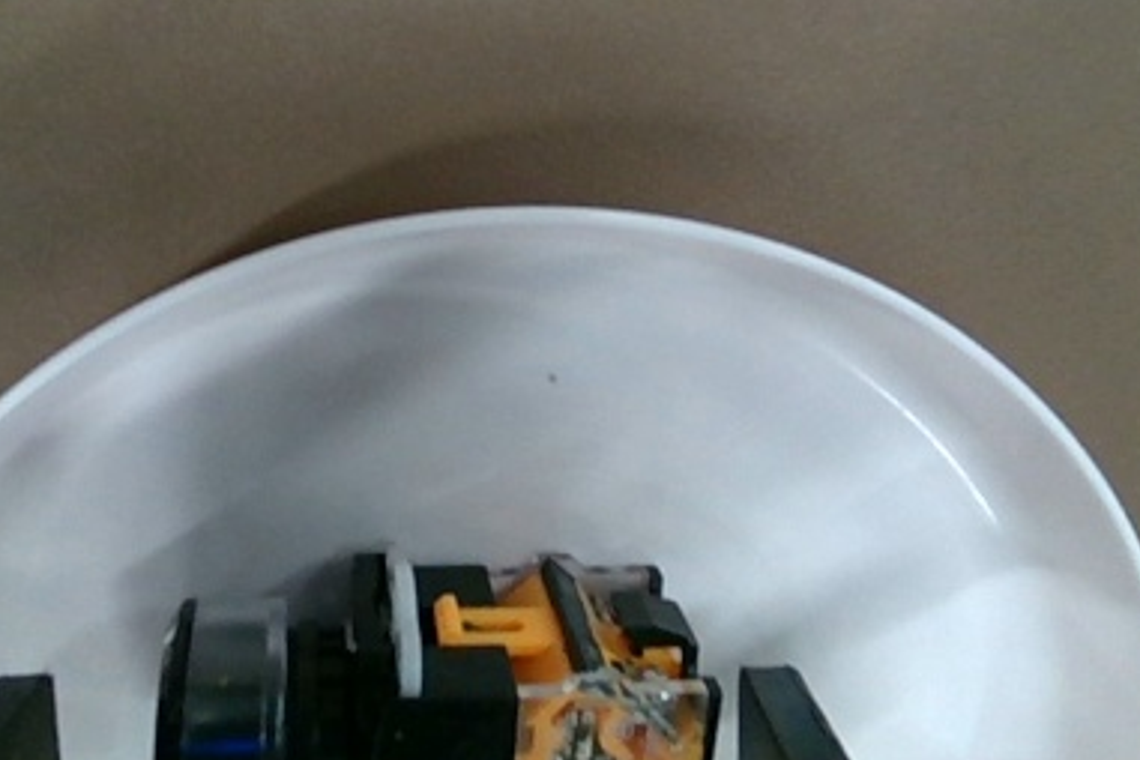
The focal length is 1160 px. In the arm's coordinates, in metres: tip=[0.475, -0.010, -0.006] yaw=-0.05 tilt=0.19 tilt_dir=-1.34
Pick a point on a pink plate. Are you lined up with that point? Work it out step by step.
Pink plate: at (498, 387)
Where the gripper would land: (396, 692)
Offset right in the image ≈ 0.015 m
Offset up in the image ≈ 0.046 m
Image right, in the arm's axes = (cos(yaw), sin(yaw)) = (cos(-0.05), sin(-0.05)) = (0.999, -0.050)
Image up, in the arm's axes = (-sin(yaw), cos(yaw)) = (0.050, 0.999)
Move = offset right × image right + offset up × image up = 0.015 × (0.999, -0.050) + 0.046 × (0.050, 0.999) = (0.017, 0.045) m
New position = tip + move = (0.475, -0.010) + (0.017, 0.045) = (0.492, 0.035) m
Length of the move = √(0.017² + 0.045²) = 0.048 m
Lined up (within 0.02 m)? 0.048 ≥ 0.02, so no
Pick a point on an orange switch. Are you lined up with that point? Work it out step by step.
Orange switch: at (468, 746)
Where the gripper would land: (396, 692)
Offset right in the image ≈ 0.009 m
Offset up in the image ≈ 0.011 m (measured in the arm's xy plane; from this camera angle, the point appears below the landing spot)
Image right, in the arm's axes = (cos(yaw), sin(yaw)) = (cos(-0.05), sin(-0.05)) = (0.999, -0.050)
Image up, in the arm's axes = (-sin(yaw), cos(yaw)) = (0.050, 0.999)
Move = offset right × image right + offset up × image up = 0.009 × (0.999, -0.050) + 0.011 × (0.050, 0.999) = (0.010, 0.011) m
New position = tip + move = (0.475, -0.010) + (0.010, 0.011) = (0.485, 0.001) m
Length of the move = √(0.010² + 0.011²) = 0.015 m
Lined up (within 0.02 m)? 0.015 < 0.02, so yes
